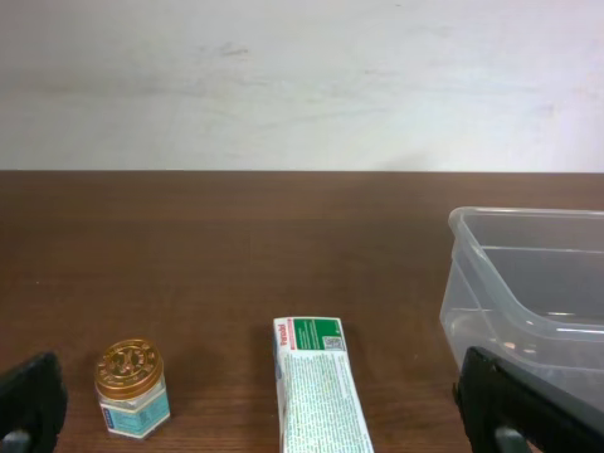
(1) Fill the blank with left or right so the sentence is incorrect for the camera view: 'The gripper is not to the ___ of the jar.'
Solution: right
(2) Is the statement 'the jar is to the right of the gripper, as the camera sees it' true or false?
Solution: false
